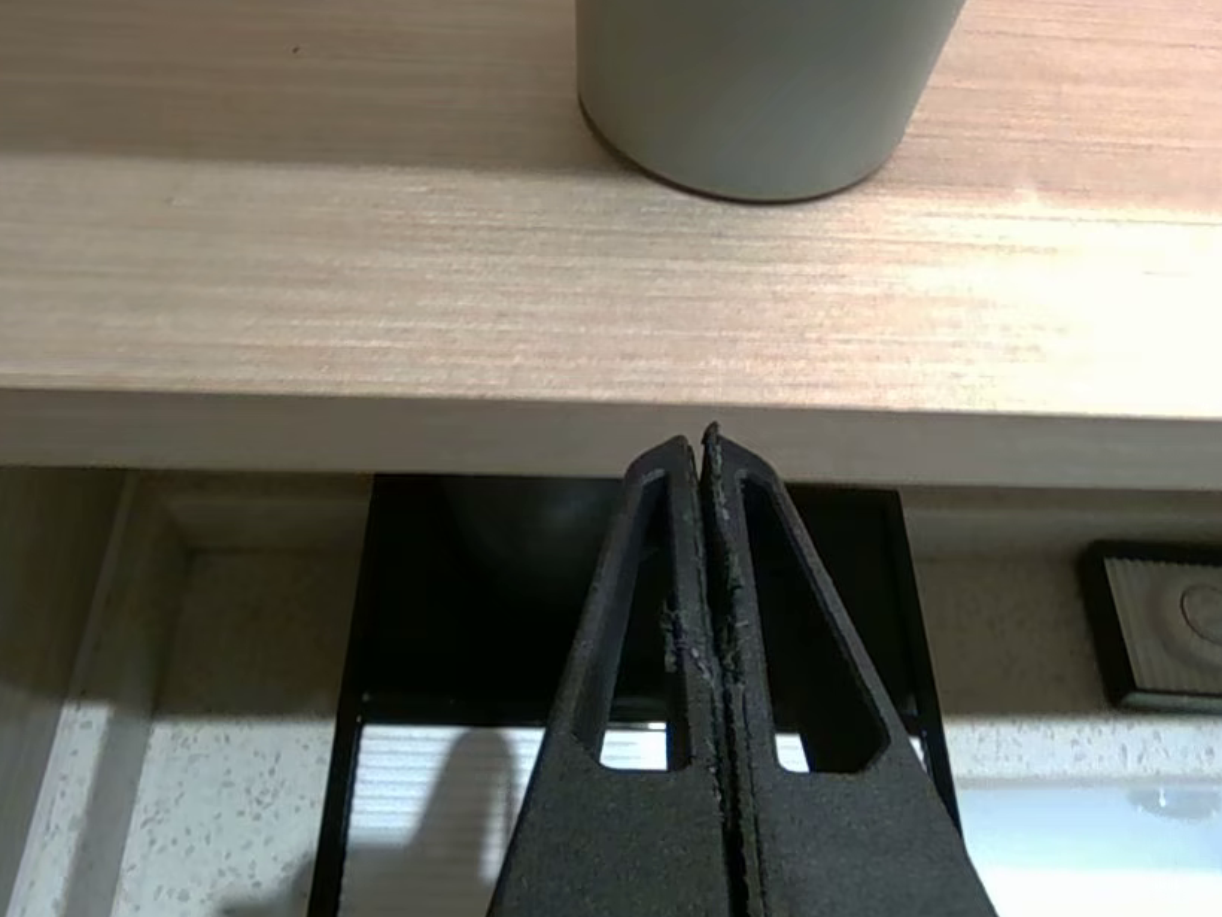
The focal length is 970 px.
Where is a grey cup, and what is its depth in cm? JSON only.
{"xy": [753, 69], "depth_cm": 15.1}
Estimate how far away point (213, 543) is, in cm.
43.8
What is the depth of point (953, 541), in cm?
46.5
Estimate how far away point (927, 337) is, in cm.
15.8
